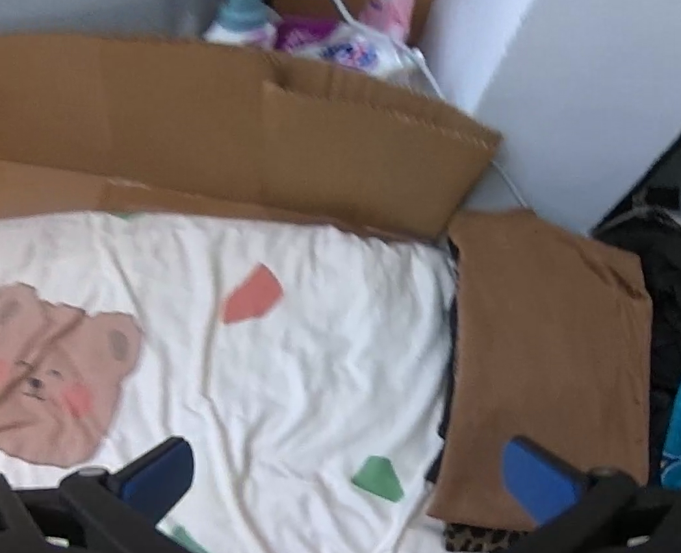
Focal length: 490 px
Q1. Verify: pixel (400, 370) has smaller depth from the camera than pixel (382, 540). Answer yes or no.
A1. no

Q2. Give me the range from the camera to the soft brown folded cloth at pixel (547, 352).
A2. 17 inches

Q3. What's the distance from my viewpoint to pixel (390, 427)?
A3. 18 inches

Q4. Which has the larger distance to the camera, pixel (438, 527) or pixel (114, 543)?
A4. pixel (438, 527)

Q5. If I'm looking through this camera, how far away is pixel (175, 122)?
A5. 20 inches

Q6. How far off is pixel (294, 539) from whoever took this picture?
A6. 15 inches

